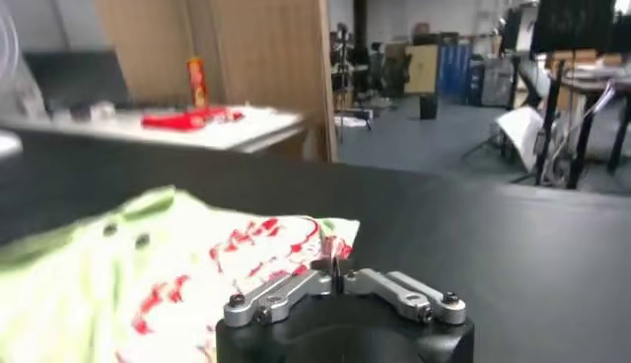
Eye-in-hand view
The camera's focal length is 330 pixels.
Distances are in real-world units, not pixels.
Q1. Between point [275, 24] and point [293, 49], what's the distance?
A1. 0.13 m.

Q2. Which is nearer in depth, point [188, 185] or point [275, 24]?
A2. Point [188, 185].

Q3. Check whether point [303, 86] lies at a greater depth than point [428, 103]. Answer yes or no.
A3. No.

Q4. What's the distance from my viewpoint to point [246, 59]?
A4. 1.47 m.

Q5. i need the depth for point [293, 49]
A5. 1.41 m.

